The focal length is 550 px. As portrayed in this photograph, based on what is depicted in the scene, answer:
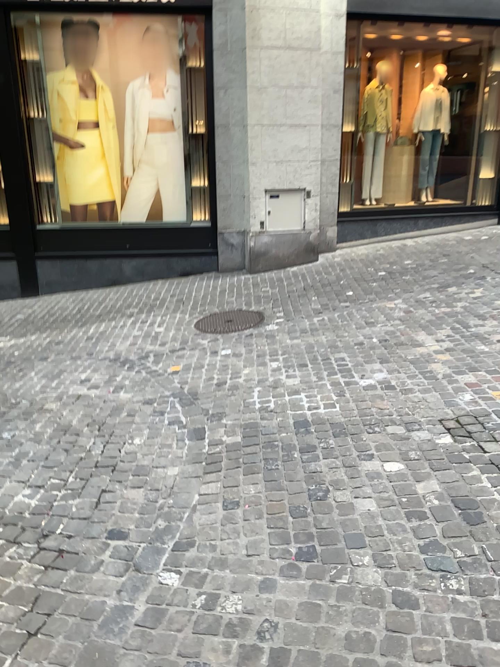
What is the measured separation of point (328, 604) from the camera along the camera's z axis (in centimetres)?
193

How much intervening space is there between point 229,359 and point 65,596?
261 cm

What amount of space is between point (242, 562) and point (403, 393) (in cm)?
175

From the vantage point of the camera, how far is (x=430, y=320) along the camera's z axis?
4855mm

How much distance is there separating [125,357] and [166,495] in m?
2.25

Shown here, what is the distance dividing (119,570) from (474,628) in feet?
4.23

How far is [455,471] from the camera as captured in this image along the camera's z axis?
2637mm

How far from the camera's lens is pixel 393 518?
234cm

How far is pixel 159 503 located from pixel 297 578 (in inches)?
32.0

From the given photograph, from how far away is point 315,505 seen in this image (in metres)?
2.48

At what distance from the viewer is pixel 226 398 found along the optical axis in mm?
3746

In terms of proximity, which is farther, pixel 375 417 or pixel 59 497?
pixel 375 417

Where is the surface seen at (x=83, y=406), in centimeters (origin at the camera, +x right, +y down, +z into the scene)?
(-111, 54, 372)

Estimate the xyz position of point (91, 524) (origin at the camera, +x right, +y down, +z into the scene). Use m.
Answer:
(-0.70, 0.87, 2.45)

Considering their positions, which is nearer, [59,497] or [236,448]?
[59,497]

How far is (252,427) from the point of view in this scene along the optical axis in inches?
130

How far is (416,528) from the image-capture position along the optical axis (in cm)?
227

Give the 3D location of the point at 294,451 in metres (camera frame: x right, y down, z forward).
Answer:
(0.24, 0.67, 2.98)

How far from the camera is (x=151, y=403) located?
3.75 m

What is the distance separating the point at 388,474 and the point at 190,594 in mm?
1118
